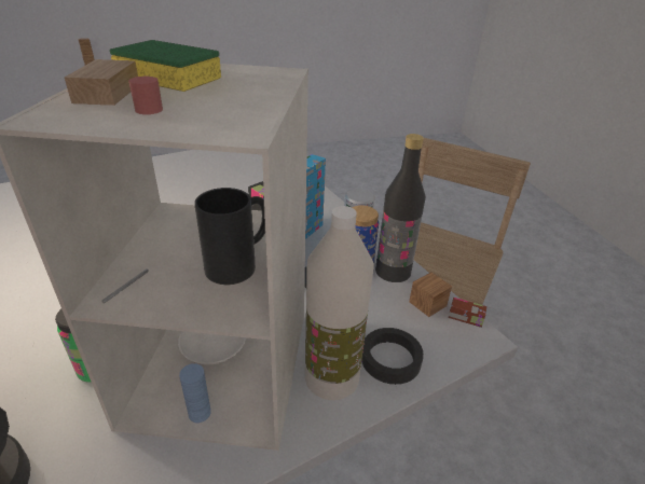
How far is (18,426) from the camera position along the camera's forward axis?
634mm

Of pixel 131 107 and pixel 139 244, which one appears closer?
pixel 131 107

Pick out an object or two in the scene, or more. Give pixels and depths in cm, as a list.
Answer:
- sponge [172, 63]: 46.4 cm
- cylinder [195, 392]: 60.5 cm
- mug [228, 234]: 51.5 cm
- box [467, 312]: 81.9 cm

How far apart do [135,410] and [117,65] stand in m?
0.476

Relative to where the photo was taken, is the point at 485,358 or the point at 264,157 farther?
the point at 485,358

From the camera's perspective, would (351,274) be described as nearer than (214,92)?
No

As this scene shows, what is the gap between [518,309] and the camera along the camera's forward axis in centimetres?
224.4

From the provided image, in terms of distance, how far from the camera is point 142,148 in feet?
2.103

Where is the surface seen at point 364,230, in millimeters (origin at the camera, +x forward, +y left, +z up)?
(866, -81, 23)

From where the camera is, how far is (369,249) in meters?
0.897

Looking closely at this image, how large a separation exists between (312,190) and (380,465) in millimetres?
1092

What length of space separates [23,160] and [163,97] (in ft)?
0.468

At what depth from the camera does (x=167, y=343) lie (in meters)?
0.762

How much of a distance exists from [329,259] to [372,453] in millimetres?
1292

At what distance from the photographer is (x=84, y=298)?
1.737ft

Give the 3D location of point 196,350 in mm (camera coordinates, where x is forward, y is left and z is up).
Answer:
(746, 209, -182)

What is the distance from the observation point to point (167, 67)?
470 mm

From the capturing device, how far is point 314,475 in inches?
60.18
